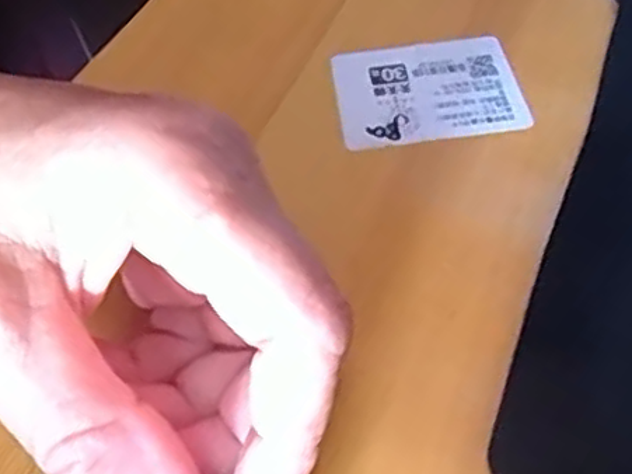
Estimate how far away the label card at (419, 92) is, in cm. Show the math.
Edges: (336, 104), (518, 81)
Physical size ≈ 6.0 cm
Size in pixels = √((518 - 336)² + (104 - 81)²) = 183 px
Focal length ≈ 810 px
Distance from the camera = focal length · physical size / size in pixels = 810 · 6.0 / 183 = 26.6 cm
